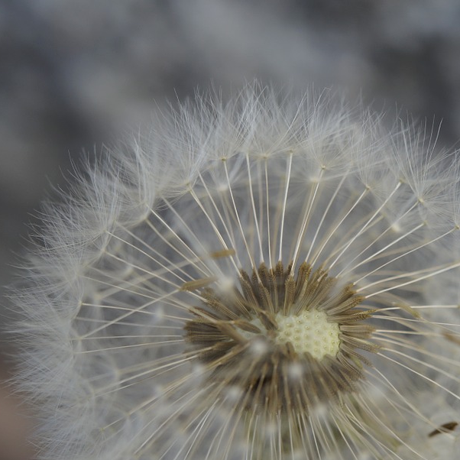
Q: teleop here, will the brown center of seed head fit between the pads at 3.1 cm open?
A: Yes
